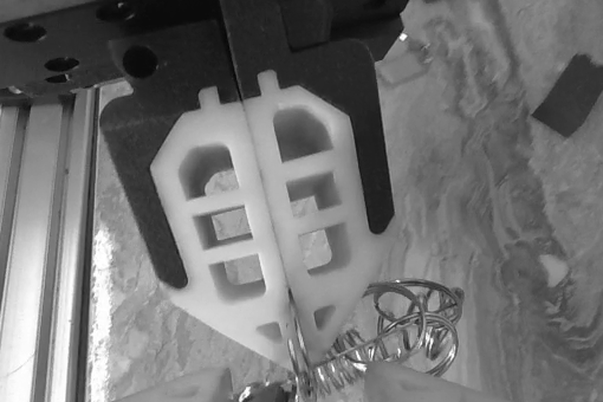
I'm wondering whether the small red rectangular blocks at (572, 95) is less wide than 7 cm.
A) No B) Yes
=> B
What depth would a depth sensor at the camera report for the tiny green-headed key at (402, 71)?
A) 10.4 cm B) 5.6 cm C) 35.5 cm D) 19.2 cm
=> C
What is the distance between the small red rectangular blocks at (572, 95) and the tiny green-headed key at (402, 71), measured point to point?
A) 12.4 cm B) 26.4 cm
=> A
